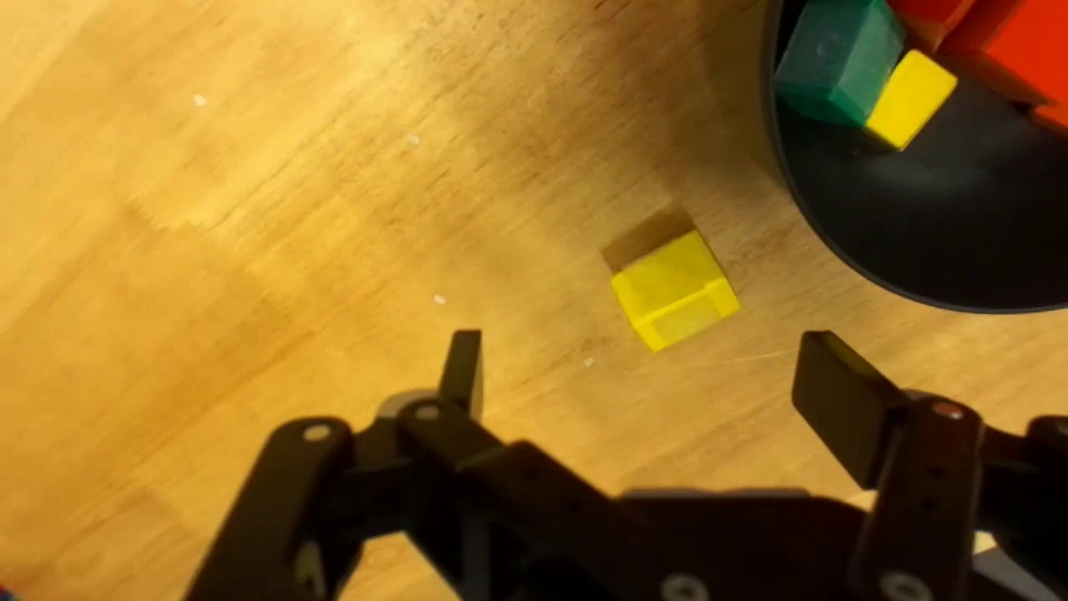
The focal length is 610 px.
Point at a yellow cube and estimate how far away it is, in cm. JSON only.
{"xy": [912, 98], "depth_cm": 21.5}
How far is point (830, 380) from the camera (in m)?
0.146
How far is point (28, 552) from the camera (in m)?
0.373
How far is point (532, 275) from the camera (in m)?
0.277
